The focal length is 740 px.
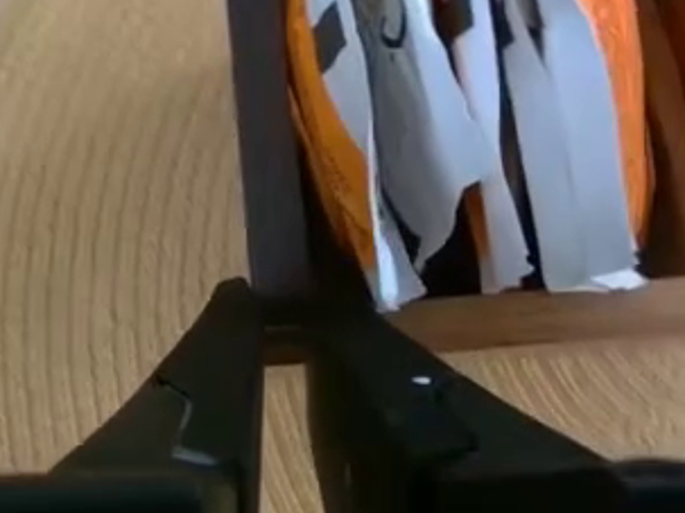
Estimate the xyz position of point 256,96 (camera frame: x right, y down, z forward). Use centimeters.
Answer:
(-1.3, -2.4, 10.7)

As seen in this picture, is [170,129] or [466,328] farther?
[170,129]

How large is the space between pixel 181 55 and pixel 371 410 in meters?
0.13

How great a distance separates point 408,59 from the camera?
102mm

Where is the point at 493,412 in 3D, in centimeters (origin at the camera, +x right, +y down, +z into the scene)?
(1.3, 1.4, 7.1)

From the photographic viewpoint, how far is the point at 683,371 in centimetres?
16.8

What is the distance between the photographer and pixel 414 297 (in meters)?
0.11

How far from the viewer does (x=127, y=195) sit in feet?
0.56

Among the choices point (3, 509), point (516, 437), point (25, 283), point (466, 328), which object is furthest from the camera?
point (25, 283)

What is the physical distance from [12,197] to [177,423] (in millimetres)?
124

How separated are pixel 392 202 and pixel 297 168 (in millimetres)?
15

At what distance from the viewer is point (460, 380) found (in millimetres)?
78

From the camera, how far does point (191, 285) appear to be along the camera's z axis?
169mm

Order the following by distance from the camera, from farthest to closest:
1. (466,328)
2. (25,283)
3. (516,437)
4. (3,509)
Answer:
1. (25,283)
2. (466,328)
3. (516,437)
4. (3,509)

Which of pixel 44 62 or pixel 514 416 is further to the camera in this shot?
pixel 44 62

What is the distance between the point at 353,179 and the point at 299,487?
0.273ft

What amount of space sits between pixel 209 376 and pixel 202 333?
12 mm

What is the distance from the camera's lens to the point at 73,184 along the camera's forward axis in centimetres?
17.1

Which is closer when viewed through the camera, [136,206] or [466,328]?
[466,328]

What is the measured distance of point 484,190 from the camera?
0.10m

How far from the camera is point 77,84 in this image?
17.6 centimetres

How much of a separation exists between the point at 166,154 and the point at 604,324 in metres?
0.10

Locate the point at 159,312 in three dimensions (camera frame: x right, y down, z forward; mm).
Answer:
(-43, 13, 169)
